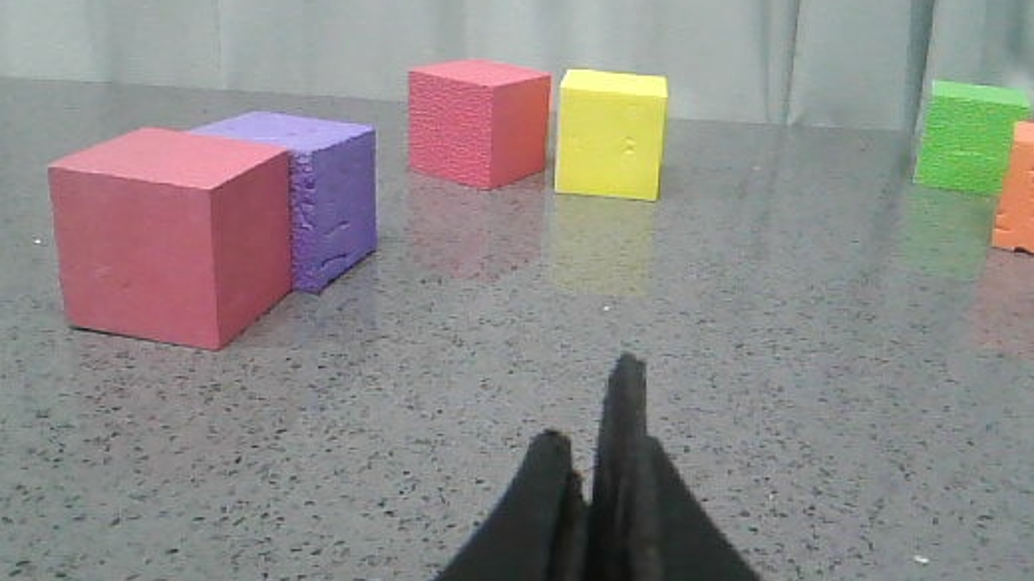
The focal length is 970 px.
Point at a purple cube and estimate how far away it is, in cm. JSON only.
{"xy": [333, 152], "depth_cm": 40.2}
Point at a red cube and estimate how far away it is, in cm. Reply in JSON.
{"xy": [170, 217], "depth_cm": 33.4}
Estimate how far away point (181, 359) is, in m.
0.344
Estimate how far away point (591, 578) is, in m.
0.103
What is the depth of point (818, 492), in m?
0.296
